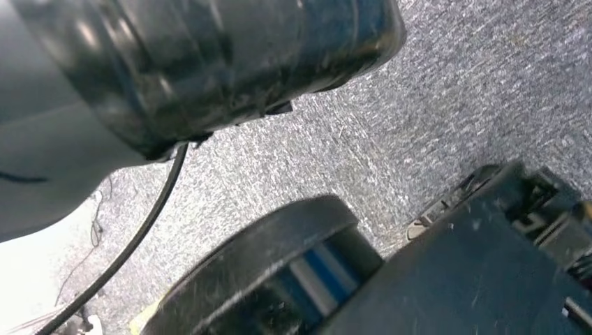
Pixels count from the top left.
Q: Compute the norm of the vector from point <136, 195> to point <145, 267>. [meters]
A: My estimate is 0.156 m.
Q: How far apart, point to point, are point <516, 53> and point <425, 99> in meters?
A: roughly 0.071 m
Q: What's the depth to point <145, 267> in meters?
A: The depth is 0.635 m.
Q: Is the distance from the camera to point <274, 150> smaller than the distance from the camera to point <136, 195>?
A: Yes
